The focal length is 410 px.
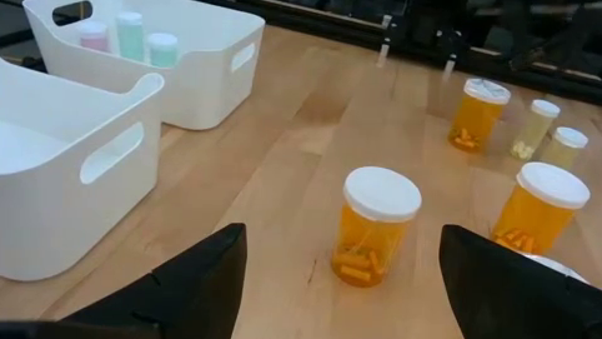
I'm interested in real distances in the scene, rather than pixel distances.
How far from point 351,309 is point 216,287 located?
0.184 meters

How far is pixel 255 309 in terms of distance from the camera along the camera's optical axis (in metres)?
0.238

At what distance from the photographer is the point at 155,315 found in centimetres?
6.1

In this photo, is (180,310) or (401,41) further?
(401,41)

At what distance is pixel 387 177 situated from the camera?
0.818 feet

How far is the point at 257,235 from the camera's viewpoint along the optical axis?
29.0 centimetres

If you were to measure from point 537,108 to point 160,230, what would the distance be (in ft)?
1.292

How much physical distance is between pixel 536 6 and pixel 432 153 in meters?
0.209

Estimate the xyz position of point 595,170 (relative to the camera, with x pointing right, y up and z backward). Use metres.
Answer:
(0.338, -0.001, -0.456)

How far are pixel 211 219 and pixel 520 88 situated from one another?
587 millimetres

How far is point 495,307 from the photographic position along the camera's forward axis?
0.077 m

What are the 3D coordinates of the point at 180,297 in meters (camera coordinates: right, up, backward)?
(-0.020, -0.021, -0.067)

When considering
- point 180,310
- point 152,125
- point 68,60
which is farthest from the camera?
point 68,60

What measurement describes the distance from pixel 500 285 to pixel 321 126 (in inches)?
14.51

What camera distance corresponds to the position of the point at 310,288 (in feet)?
0.847

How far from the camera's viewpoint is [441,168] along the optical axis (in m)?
0.408

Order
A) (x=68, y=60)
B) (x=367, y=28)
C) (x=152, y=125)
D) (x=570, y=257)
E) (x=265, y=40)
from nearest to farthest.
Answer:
1. (x=152, y=125)
2. (x=570, y=257)
3. (x=68, y=60)
4. (x=265, y=40)
5. (x=367, y=28)

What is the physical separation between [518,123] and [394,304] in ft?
1.277

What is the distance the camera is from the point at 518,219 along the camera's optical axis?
11.55 inches

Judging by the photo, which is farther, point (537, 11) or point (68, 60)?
point (537, 11)

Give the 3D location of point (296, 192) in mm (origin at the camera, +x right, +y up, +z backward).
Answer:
(-4, -19, -339)

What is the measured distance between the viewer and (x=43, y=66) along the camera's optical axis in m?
0.432

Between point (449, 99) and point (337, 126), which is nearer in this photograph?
point (337, 126)
